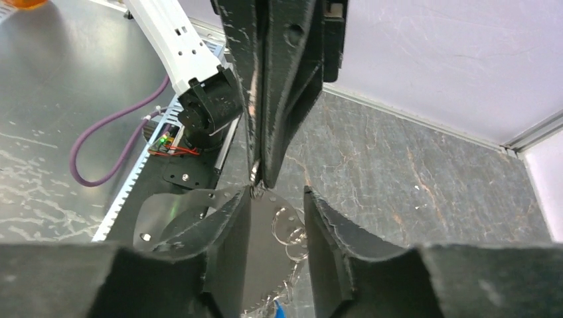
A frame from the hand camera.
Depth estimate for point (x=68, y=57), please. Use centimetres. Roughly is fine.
52
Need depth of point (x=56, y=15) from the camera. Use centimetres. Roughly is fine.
56
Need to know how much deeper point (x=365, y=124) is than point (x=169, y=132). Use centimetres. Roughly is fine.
14
